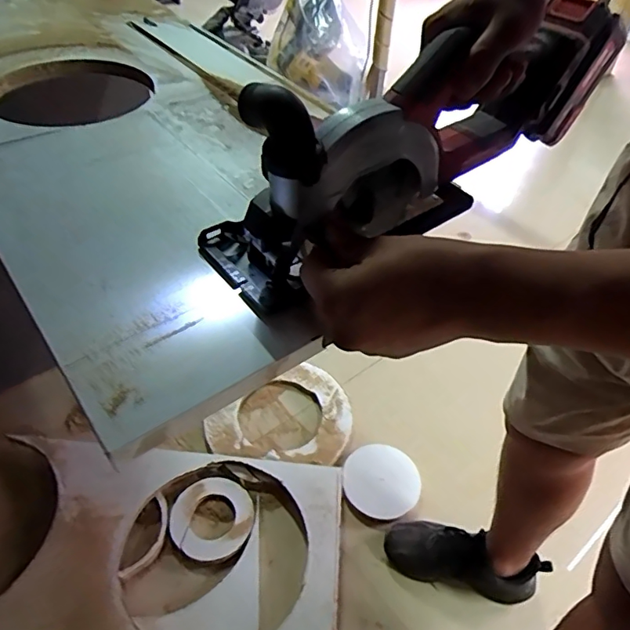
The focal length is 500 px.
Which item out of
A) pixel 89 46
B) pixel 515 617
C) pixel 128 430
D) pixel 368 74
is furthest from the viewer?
pixel 368 74

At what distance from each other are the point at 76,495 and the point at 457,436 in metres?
0.78

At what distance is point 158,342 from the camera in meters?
0.34

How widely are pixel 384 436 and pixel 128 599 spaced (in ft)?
1.95

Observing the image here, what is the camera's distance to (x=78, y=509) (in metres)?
0.96

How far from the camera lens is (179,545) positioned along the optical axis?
38.18 inches

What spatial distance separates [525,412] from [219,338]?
0.42m

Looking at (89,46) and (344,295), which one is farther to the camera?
(89,46)

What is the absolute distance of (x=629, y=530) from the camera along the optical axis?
48.0 centimetres

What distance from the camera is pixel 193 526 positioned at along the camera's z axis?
3.262 feet

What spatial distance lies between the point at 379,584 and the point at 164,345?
2.672 ft

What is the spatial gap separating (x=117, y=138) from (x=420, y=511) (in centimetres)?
87.5

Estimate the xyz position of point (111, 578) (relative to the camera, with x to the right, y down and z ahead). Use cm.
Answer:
(-37.1, 48.2, 91.5)

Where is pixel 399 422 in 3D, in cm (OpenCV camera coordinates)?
(19.3, 24.7, 114.6)

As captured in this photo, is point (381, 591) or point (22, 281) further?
point (381, 591)

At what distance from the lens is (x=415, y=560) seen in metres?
0.92

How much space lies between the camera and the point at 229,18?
7.084 feet

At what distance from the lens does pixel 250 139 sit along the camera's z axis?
52.5 centimetres

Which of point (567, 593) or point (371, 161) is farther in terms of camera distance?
point (567, 593)

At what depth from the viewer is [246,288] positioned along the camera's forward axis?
37.1 centimetres

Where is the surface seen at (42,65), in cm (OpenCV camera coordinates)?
(-33.2, -30.5, 61.1)

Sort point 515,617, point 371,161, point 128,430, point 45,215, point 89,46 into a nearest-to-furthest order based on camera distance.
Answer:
point 128,430 < point 371,161 < point 45,215 < point 89,46 < point 515,617

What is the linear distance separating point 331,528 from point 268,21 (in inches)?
85.82
